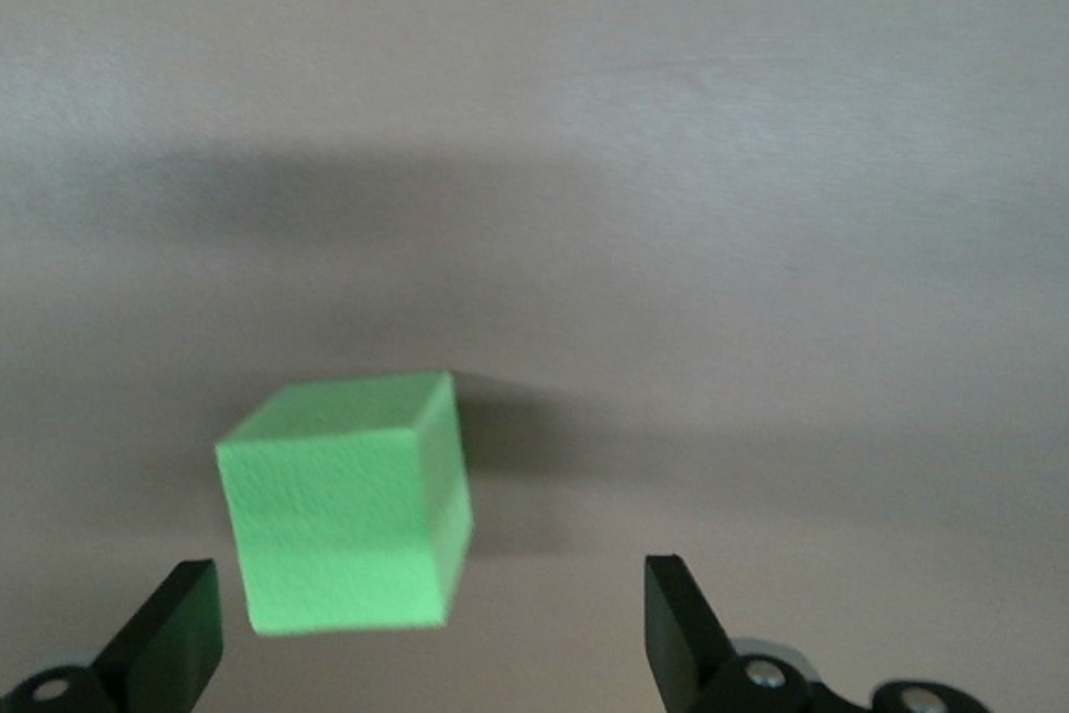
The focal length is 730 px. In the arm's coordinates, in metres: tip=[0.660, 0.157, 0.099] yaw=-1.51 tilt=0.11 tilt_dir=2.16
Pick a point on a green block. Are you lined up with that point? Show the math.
Green block: pixel (341, 474)
Spot straight below the gripper: (474, 423)
Error right in the picture: about -0.031 m
Error up in the picture: about 0.006 m (as if seen from straight overhead; perspective puts the point's pixel below the landing spot)
Picture right, in the arm's axes = (cos(yaw), sin(yaw)) = (cos(-1.51), sin(-1.51)) = (0.061, -0.998)
Picture up, in the arm's axes = (-sin(yaw), cos(yaw)) = (0.998, 0.061)
Move = error right * picture right + error up * picture up = -0.031 * (0.061, -0.998) + 0.006 * (0.998, 0.061) = (0.004, 0.031) m
New position = tip + move = (0.660, 0.157) + (0.004, 0.031) = (0.664, 0.188) m
Distance to move = sqrt(0.004^2 + 0.031^2) = 0.031 m
Lined up (within 0.02 m)? 0.031 >= 0.02, so no
